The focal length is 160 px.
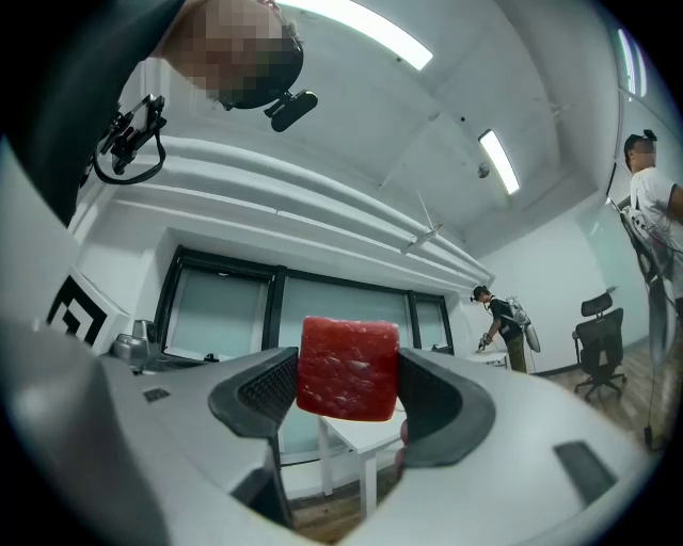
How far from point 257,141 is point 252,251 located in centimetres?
127.4

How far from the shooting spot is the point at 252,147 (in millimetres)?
1253

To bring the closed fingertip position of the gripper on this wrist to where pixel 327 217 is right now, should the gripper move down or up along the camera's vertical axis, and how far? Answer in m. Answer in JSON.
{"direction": "up", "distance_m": 0.440}

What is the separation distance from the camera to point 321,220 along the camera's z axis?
111.7 cm

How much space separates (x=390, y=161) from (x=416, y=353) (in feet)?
7.589

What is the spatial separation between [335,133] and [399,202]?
4.036ft

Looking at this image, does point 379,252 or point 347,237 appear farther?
point 379,252

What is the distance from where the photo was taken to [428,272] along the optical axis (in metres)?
2.000

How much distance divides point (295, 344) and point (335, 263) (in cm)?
75.0

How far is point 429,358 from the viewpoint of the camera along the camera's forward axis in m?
0.076

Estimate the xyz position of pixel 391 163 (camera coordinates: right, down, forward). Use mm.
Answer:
(585, -1401, 1821)

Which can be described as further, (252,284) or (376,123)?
(376,123)

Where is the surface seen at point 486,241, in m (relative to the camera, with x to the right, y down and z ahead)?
(2.857, -0.623, 2.662)

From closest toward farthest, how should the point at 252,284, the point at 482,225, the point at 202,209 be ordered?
1. the point at 202,209
2. the point at 252,284
3. the point at 482,225

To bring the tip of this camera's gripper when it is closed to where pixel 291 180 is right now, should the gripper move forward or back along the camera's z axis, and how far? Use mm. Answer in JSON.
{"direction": "forward", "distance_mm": 719}

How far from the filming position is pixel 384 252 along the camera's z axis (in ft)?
5.201

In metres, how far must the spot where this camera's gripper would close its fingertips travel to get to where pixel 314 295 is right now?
1.404

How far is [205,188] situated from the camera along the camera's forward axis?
0.746 metres

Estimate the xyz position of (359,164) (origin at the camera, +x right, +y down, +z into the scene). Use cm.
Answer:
(17.0, -136.7, 183.5)

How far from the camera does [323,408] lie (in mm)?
81

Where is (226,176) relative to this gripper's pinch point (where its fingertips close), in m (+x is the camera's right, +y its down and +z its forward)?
(-0.701, -0.624, 0.647)

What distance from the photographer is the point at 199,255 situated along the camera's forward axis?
1.017 meters

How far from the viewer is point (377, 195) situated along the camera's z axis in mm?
1905

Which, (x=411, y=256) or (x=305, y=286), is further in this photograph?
(x=411, y=256)

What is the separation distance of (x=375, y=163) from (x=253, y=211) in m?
1.613

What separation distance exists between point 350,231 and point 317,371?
121.7 centimetres

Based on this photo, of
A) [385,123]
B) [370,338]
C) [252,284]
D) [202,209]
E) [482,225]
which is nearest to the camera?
[370,338]
